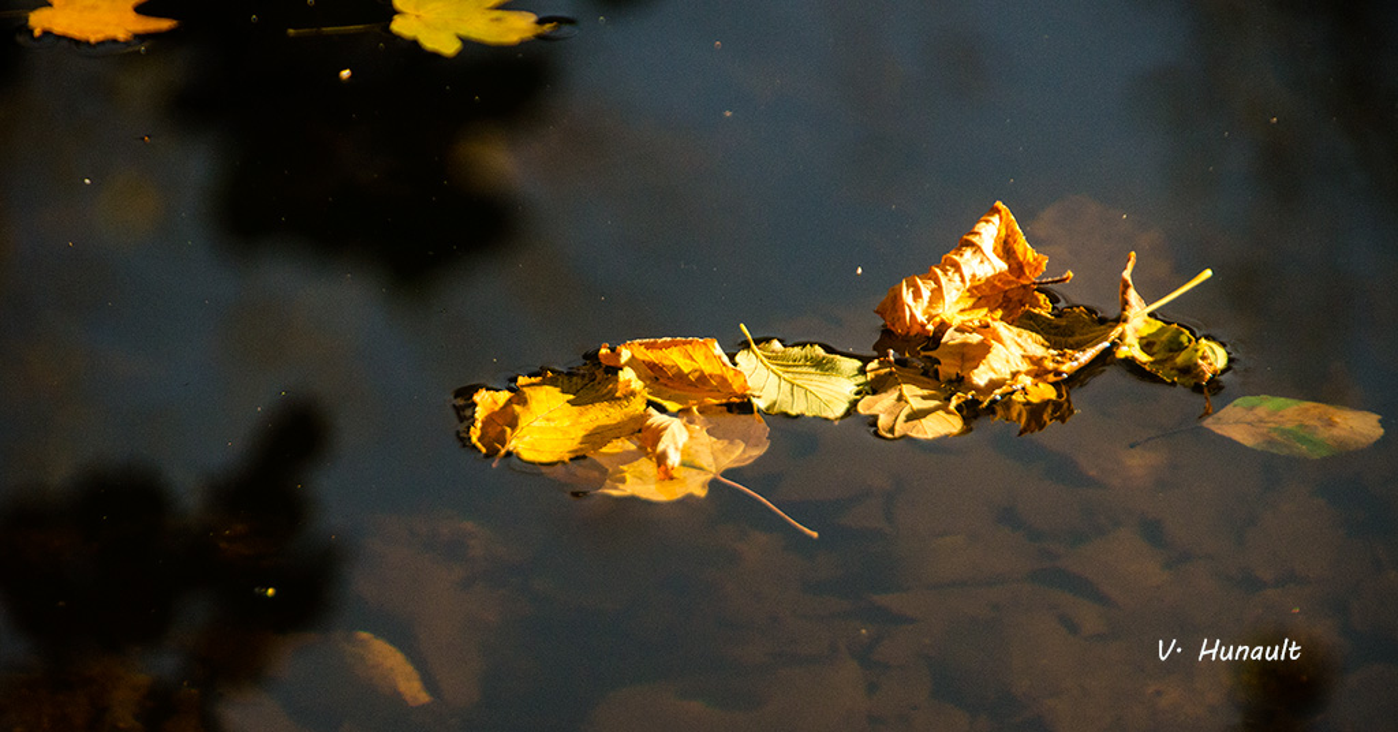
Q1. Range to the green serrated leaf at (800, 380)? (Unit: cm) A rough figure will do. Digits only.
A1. 61

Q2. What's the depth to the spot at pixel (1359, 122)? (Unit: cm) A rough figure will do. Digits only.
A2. 73

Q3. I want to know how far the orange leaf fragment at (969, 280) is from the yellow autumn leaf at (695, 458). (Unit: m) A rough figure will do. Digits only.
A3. 0.15

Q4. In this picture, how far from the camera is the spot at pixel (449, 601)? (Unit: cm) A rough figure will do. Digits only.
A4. 54

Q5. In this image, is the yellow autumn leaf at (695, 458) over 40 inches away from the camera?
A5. No

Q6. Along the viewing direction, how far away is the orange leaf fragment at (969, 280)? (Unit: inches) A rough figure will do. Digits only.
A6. 24

